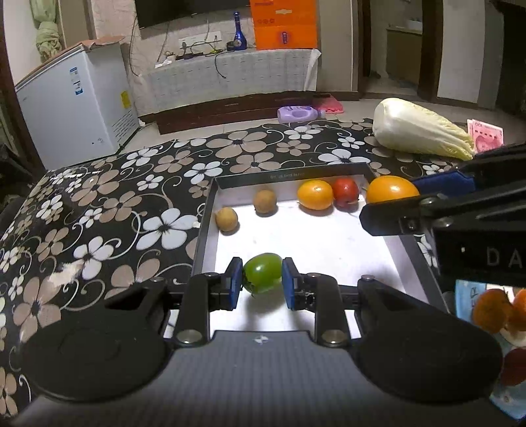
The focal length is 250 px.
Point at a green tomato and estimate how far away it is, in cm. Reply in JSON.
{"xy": [263, 269], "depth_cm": 15.5}
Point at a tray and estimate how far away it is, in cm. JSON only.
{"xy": [329, 242], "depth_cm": 23.2}
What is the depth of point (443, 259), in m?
0.072
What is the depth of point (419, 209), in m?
0.095
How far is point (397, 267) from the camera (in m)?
0.194
